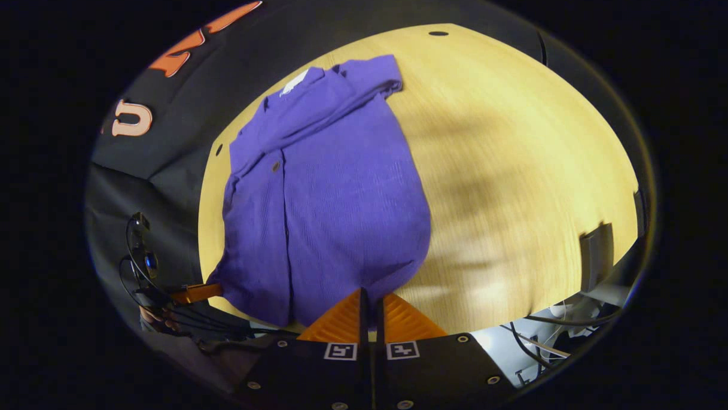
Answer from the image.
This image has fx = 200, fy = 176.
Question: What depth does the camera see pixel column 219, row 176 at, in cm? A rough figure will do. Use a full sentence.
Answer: The camera is separated from pixel column 219, row 176 by 46 centimetres.

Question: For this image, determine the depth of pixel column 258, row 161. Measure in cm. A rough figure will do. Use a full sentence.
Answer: From the lens, pixel column 258, row 161 is about 33 centimetres away.

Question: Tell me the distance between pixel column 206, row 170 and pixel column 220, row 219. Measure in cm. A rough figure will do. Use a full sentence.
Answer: Pixel column 206, row 170 and pixel column 220, row 219 sit about 38 centimetres from each other.

